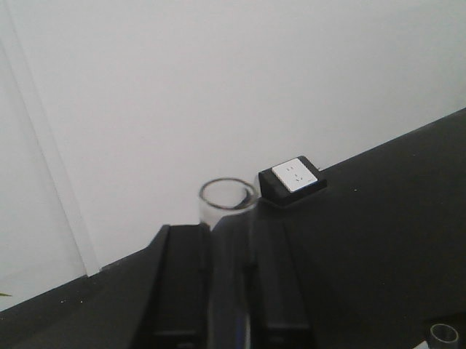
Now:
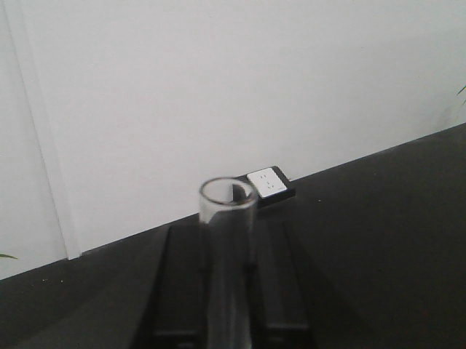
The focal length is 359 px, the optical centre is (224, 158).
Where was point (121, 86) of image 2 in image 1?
[125, 83]
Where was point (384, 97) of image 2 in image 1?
[418, 69]
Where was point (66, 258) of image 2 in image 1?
[85, 275]
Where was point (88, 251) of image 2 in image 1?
[108, 265]
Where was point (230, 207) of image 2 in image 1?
moved
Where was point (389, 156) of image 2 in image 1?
[429, 133]
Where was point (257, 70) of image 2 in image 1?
[273, 51]
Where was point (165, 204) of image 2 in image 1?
[186, 208]
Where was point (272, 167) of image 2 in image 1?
[299, 157]
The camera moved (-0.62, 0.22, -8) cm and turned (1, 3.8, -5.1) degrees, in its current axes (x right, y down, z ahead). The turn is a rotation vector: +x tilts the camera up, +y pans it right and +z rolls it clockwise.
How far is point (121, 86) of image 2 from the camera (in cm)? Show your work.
In image 1: (125, 83)
Lens distortion: small
Without the rotation = (125, 83) rotated by (-1, -3.8, 5.1) degrees = (106, 78)
Disparity in x = 106 - 121 = -15 px
Pixels from centre = 106 - 224 = -118 px
Depth = (focal length * move right - pixels from centre * move ahead) / disparity = (359 * (-0.62) - (-118) * (-8)) / (-15) = (-222.58 - 944) / (-15) = -1166.58 / (-15) = 77.8 cm
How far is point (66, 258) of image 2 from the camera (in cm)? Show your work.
In image 1: (85, 275)
Lens distortion: small
Without the rotation = (85, 275) rotated by (-1, -3.8, 5.1) degrees = (45, 271)
Disparity in x = 45 - 66 = -21 px
Pixels from centre = 45 - 224 = -179 px
Depth = (focal length * move right - pixels from centre * move ahead) / disparity = (359 * (-0.62) - (-179) * (-8)) / (-21) = (-222.58 - 1432) / (-21) = -1654.58 / (-21) = 78.8 cm
